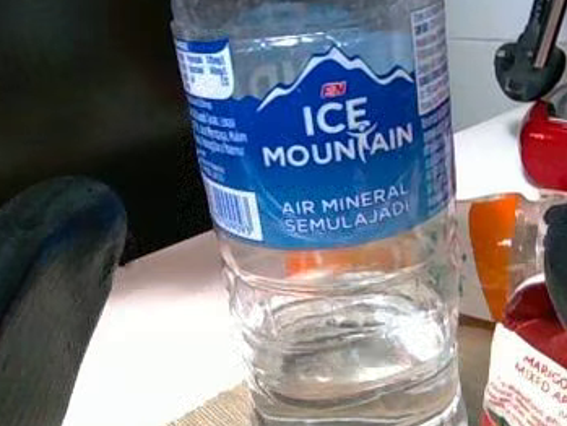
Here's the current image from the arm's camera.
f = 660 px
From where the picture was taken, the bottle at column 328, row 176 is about 13.2 centimetres away.
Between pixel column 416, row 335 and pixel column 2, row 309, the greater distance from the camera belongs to pixel column 416, row 335.
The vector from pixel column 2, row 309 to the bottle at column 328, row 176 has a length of 7.8 centimetres.
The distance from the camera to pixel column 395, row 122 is 13.2 centimetres.
